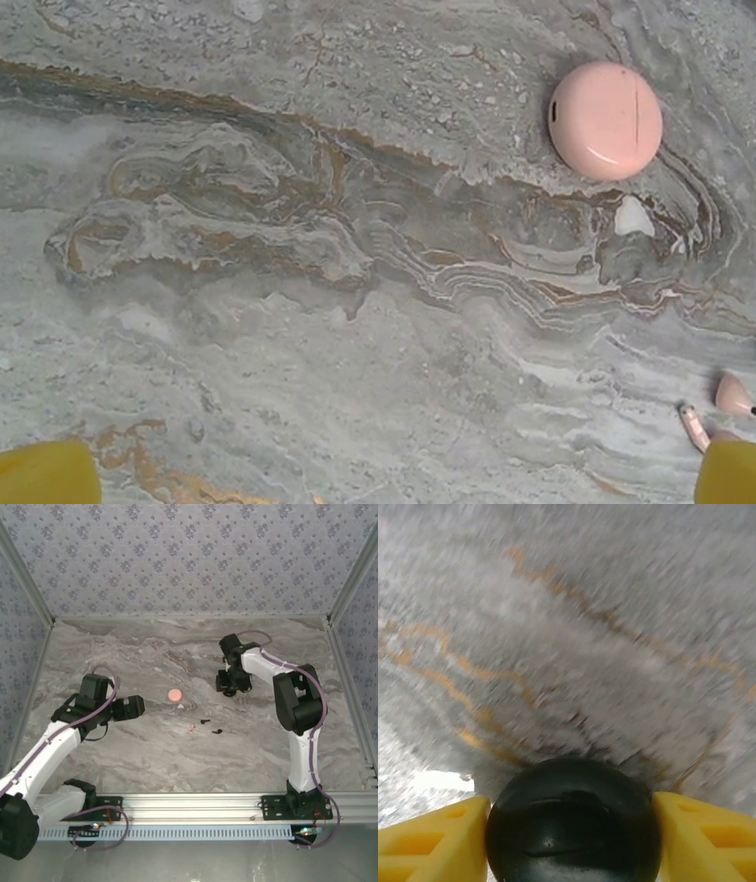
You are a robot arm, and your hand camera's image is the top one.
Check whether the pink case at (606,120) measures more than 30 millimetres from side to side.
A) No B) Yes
B
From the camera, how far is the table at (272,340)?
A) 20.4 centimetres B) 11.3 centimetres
A
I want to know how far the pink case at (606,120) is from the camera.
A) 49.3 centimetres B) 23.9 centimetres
B
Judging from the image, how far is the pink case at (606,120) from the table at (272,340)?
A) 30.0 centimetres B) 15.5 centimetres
B
